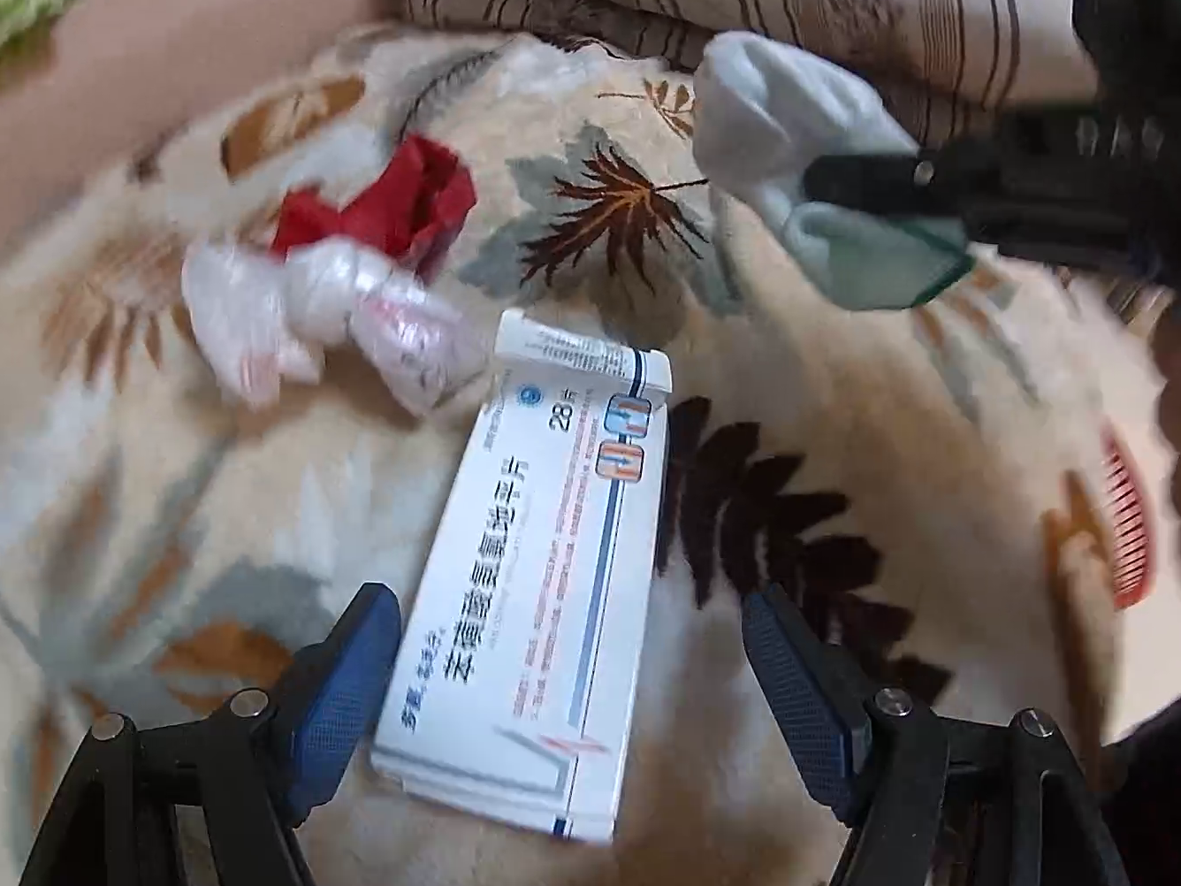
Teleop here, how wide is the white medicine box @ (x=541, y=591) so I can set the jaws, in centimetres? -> Best guess: 5.5 cm.
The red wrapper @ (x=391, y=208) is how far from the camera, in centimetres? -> Roughly 17.1 cm from the viewpoint.
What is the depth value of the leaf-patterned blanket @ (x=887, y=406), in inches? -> It's 6.7 in away.
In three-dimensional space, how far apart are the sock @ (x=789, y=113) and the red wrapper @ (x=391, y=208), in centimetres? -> roughly 13.5 cm
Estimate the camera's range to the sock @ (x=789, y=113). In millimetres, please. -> It's 125 mm away.
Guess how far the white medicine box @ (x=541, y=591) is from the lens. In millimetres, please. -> Looks like 125 mm.
